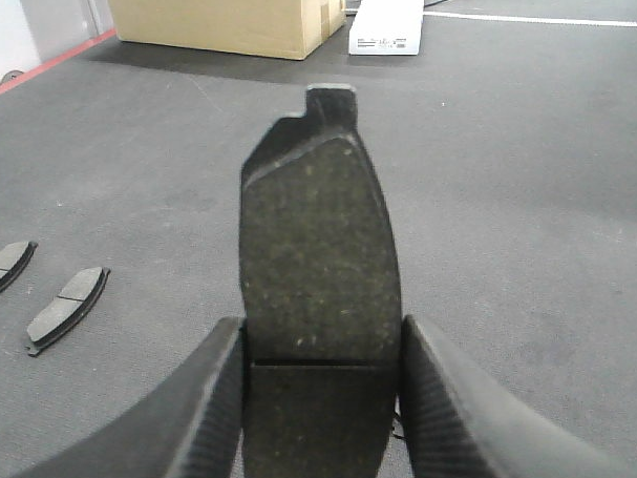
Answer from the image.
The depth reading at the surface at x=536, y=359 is 44.6 centimeters.
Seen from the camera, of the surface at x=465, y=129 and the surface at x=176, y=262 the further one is the surface at x=465, y=129.
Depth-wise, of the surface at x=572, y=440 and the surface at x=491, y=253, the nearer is the surface at x=572, y=440.
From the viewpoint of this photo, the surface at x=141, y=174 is 71.5 centimeters away.
